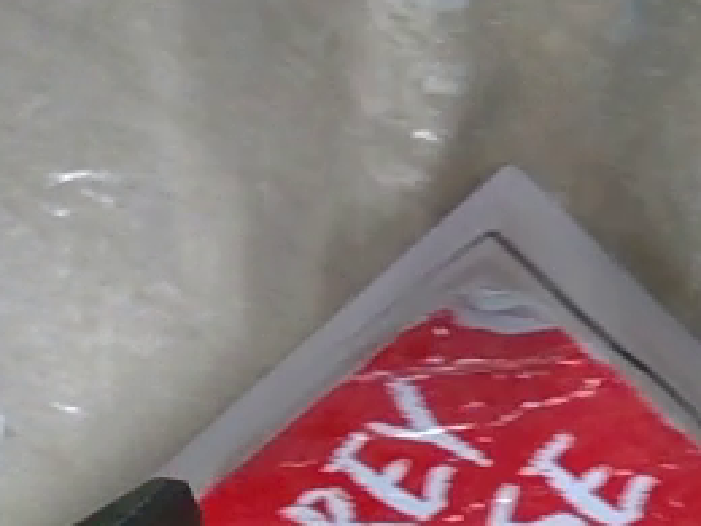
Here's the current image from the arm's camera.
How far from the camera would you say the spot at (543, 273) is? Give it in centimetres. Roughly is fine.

around 15 centimetres

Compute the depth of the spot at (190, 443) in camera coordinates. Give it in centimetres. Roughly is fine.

around 19 centimetres

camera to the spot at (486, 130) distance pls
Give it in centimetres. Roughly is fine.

around 15 centimetres

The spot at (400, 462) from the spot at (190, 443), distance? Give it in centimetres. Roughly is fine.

around 4 centimetres

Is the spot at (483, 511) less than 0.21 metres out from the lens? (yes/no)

yes

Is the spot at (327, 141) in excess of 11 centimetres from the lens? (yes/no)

yes

